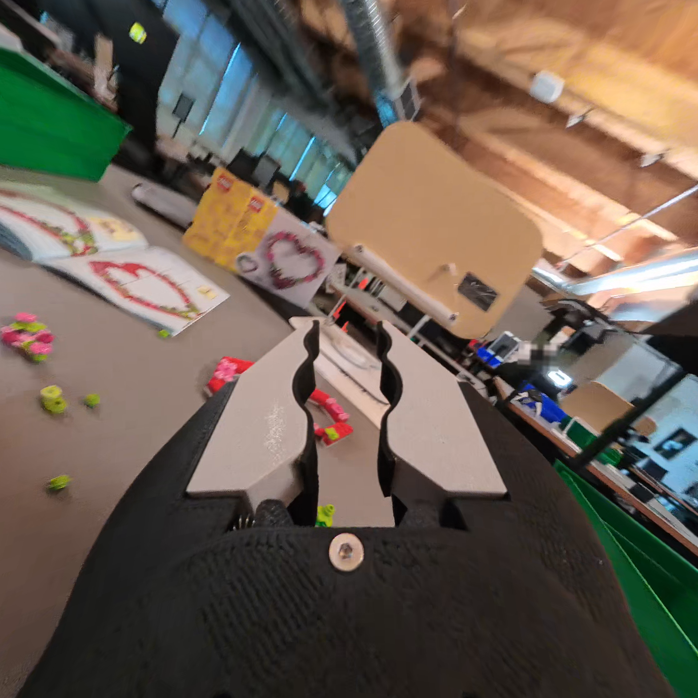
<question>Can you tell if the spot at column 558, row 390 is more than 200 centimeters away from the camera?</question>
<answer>yes</answer>
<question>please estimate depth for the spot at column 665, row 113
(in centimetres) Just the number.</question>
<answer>239</answer>
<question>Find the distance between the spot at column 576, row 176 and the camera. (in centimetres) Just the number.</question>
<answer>363</answer>
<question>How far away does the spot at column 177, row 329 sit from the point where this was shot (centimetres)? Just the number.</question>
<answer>29</answer>
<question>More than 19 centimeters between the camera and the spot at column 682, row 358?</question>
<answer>yes</answer>
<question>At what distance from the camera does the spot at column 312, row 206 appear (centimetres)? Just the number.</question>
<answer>445</answer>
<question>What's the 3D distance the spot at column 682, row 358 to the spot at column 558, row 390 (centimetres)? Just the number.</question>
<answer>340</answer>
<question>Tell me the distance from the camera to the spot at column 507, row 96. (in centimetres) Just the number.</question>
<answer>373</answer>
